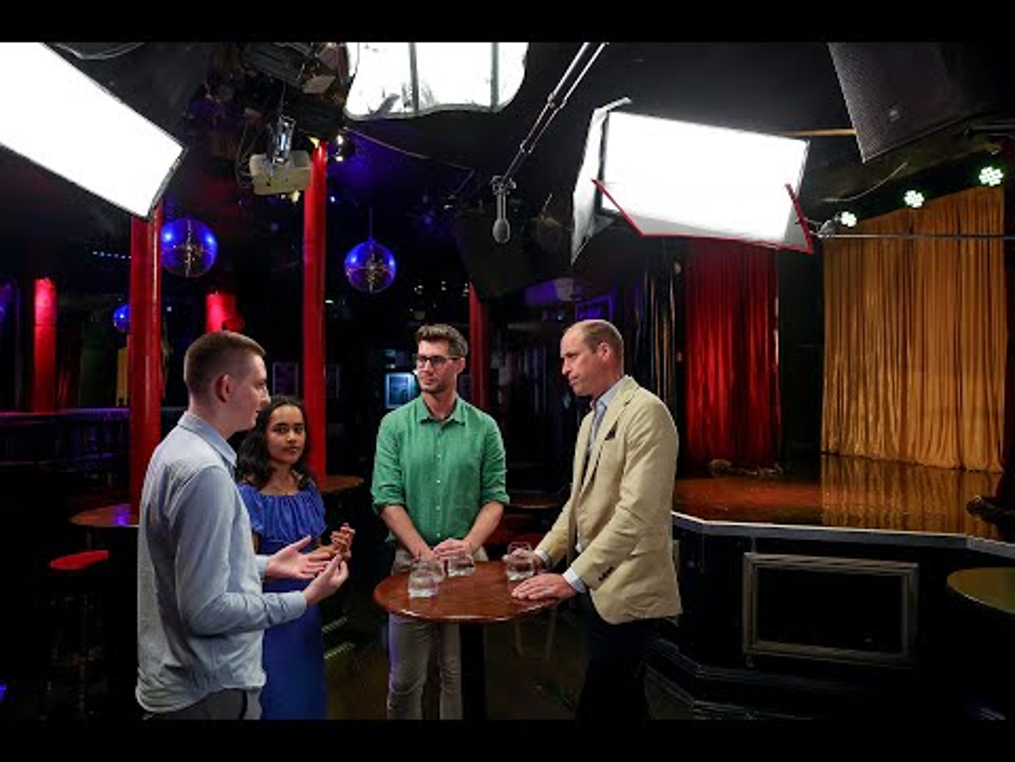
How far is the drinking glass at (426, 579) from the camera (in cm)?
221.9
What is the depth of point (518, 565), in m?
2.396
